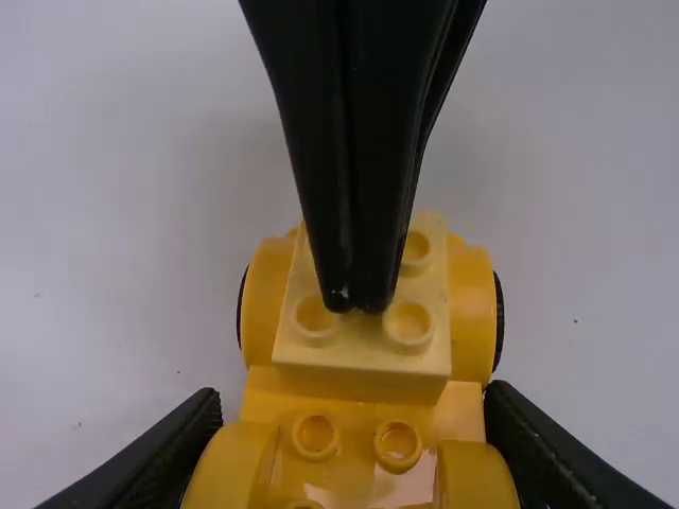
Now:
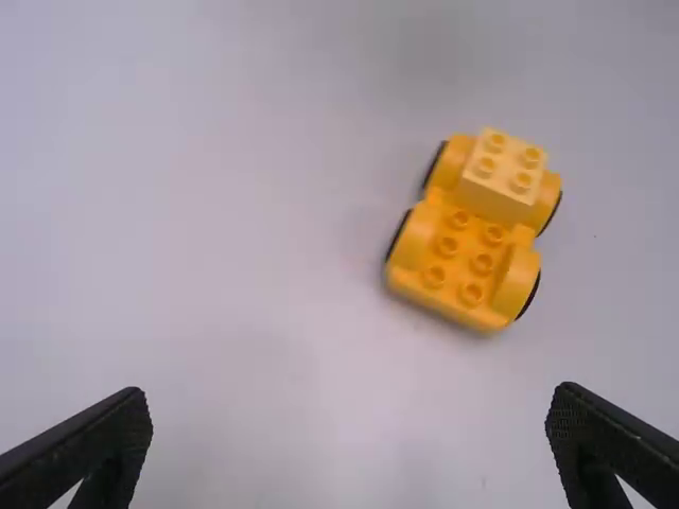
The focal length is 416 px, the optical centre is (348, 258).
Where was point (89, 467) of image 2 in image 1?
on the gripper
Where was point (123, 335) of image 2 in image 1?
out of view
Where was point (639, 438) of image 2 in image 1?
on the gripper
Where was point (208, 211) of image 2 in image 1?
out of view
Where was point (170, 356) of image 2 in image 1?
out of view
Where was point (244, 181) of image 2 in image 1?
out of view
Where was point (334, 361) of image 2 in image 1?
out of view
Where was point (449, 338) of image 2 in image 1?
out of view
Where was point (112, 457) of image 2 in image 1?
on the gripper
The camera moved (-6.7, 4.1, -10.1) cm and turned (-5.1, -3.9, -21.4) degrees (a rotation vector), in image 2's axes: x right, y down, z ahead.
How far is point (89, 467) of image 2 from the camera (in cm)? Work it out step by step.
In image 1: it moves with the camera, so can't triangulate
Estimated depth ≈ 7.3 cm
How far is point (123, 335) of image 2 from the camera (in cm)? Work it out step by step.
In image 1: out of view, so can't triangulate
Estimated depth ≈ 16.9 cm
